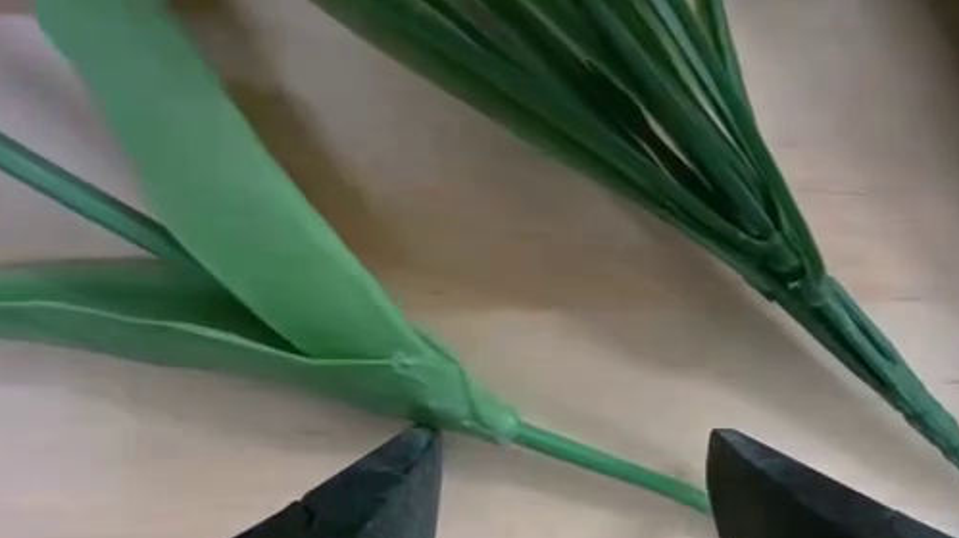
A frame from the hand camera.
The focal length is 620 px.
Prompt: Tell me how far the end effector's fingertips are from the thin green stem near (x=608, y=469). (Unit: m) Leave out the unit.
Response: 0.010

